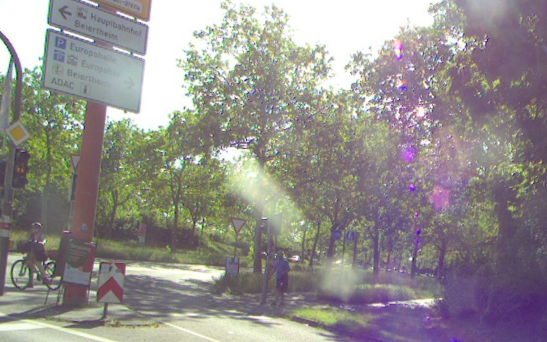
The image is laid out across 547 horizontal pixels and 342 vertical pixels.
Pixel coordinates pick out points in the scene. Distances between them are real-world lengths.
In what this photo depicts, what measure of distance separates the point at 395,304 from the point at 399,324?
8.71 m

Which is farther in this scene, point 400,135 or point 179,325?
point 400,135

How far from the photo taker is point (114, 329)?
12798 mm

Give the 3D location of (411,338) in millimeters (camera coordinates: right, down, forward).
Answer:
(3052, 3566, 14910)

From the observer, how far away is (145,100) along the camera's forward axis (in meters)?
16.2

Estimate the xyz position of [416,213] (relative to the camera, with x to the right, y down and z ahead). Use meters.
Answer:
(6.54, 1.77, 31.29)

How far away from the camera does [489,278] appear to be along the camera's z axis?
17.0 meters

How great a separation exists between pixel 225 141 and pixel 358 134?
314 inches

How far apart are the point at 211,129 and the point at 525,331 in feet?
76.9

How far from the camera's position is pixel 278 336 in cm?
1456

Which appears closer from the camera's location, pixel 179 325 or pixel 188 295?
pixel 179 325

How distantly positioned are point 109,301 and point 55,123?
32741 millimetres

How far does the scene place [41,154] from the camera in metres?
47.5

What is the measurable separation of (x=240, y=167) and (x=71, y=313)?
29.9 meters

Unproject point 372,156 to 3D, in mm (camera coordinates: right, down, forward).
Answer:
(4855, -724, 33858)

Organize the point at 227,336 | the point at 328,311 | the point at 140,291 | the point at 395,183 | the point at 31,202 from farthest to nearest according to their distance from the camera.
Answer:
the point at 31,202, the point at 395,183, the point at 140,291, the point at 328,311, the point at 227,336

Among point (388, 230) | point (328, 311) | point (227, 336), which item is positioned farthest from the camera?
point (388, 230)

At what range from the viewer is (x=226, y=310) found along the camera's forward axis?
19689 mm

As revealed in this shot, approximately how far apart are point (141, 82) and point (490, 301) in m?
9.17

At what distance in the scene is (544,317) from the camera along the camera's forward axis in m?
15.1

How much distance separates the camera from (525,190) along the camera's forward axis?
16.1 metres

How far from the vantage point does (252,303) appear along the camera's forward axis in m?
24.8

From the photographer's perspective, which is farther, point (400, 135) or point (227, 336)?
point (400, 135)
